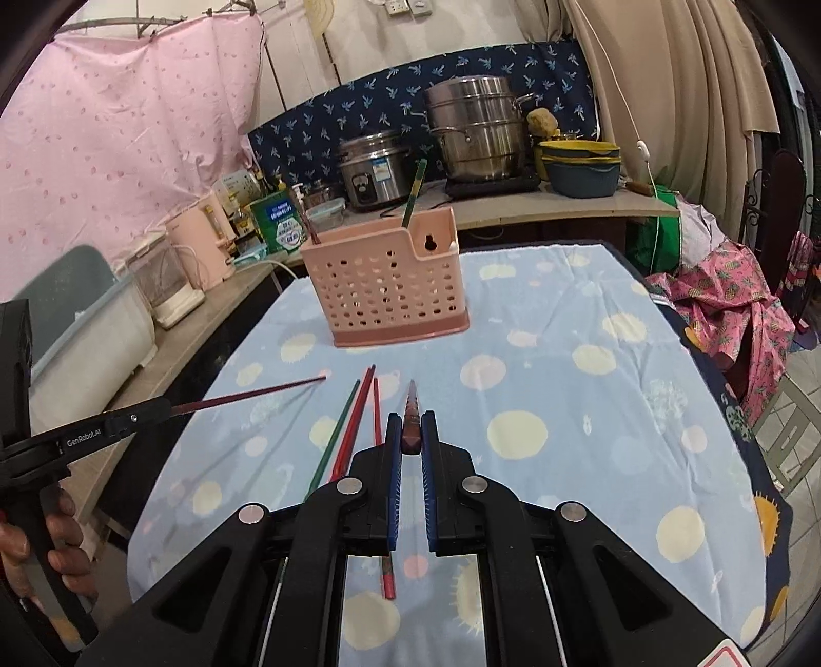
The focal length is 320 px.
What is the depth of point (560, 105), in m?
0.799
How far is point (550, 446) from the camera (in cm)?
24.0
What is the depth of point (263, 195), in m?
1.099
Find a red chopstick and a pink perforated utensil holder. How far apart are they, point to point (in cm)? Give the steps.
Red chopstick: at (357, 415), depth ≈ 32.1 cm
Pink perforated utensil holder: at (386, 283), depth ≈ 36.1 cm
Offset across the image ≈ 14.6 cm
Depth offset = 36.1 − 32.1 = 4.0 cm
Straight-line distance = √(offset across the image² + depth offset²) = √(14.6² + 4.0²) = 15.1 cm
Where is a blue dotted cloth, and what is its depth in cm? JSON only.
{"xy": [571, 392], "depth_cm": 27.5}
